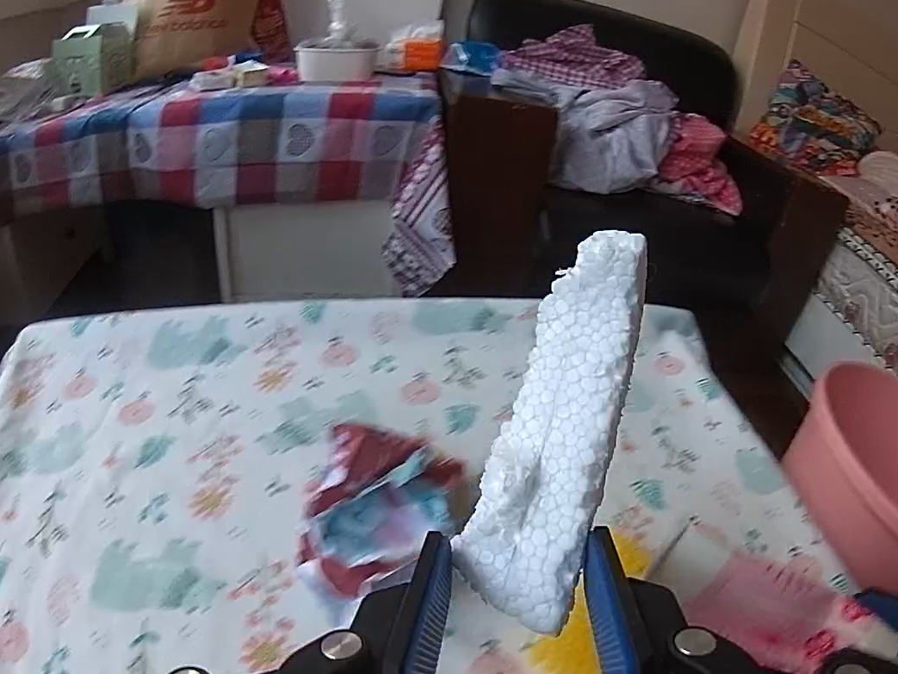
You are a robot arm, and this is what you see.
| width of the white foam strip in scene | 1.0 in |
| less depth (the white foam strip vs the floral cloth located at (x=148, y=455)) | the white foam strip |
